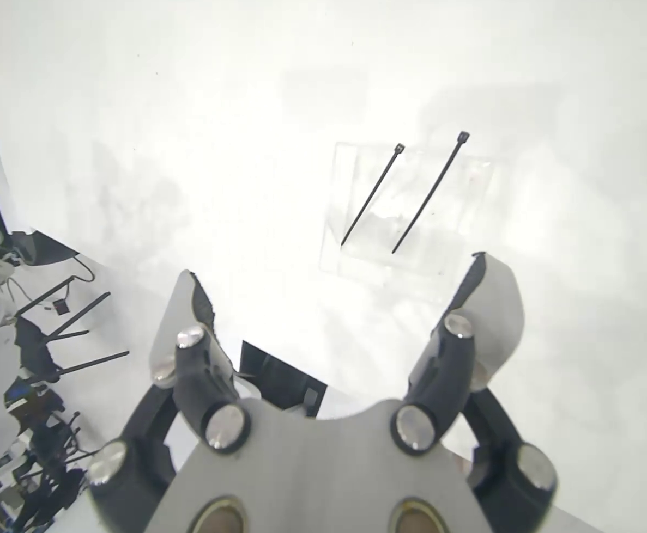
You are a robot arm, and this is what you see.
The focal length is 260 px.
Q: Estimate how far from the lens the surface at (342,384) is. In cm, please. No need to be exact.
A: Approx. 27 centimeters.
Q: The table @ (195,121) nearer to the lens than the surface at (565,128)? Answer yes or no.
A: No.
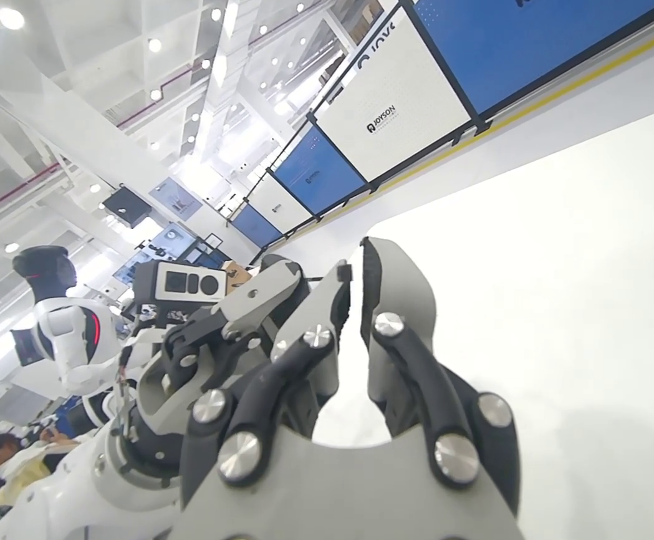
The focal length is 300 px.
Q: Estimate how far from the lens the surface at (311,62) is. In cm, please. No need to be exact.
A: Approx. 573 centimeters.
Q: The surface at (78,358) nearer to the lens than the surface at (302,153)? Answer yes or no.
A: Yes.
